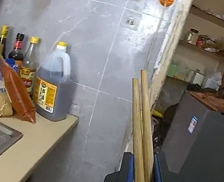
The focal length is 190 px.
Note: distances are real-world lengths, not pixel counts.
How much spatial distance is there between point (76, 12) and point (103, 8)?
3.75 inches

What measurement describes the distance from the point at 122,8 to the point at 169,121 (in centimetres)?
120.5

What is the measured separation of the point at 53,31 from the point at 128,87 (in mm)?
341

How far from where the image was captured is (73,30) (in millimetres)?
629

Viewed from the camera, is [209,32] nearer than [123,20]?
No

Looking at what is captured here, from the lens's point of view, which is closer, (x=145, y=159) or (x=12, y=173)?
(x=145, y=159)

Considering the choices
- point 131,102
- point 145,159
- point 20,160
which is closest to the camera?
point 145,159

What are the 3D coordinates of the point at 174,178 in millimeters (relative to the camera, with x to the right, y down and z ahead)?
(31, 44, 85)

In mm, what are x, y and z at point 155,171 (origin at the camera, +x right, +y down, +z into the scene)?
(24, 47, 100)

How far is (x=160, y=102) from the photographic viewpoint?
1.86 m

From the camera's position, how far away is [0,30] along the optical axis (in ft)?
2.23

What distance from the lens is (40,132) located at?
519mm

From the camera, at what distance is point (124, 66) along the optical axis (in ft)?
2.05

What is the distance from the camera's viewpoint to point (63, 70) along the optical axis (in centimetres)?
58.5

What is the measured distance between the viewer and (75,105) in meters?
0.68

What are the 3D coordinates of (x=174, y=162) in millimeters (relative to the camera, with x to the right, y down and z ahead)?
(412, 481, 1150)

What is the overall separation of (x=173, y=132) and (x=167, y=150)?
14.8cm

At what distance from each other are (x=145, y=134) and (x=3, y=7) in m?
0.84

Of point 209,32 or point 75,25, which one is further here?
point 209,32

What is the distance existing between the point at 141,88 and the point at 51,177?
0.80 metres

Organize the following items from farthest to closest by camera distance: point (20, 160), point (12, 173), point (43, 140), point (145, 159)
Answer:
1. point (43, 140)
2. point (20, 160)
3. point (12, 173)
4. point (145, 159)

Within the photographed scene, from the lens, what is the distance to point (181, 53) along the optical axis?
1848 millimetres

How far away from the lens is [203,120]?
0.96m
